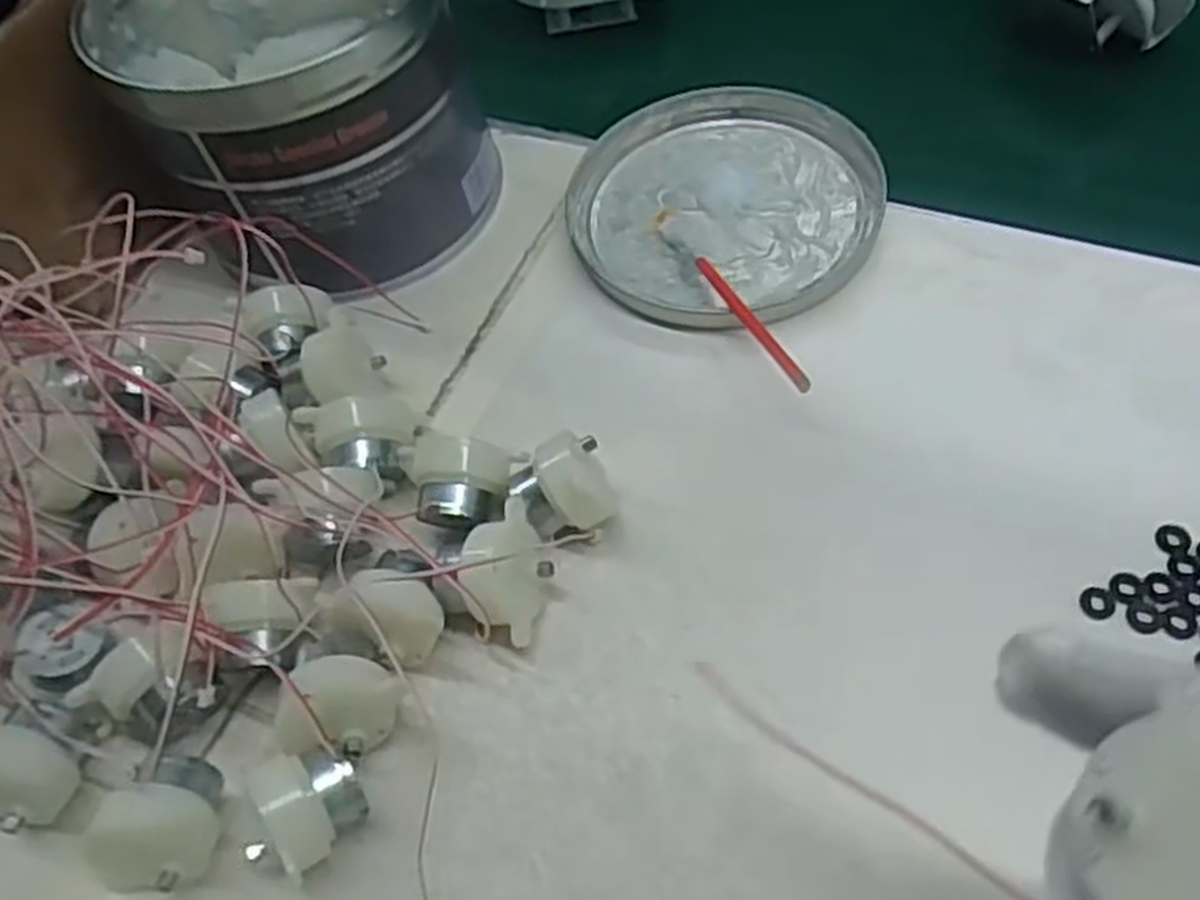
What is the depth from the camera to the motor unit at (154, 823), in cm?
26.9
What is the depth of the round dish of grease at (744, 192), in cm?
40.7
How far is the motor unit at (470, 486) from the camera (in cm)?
32.4
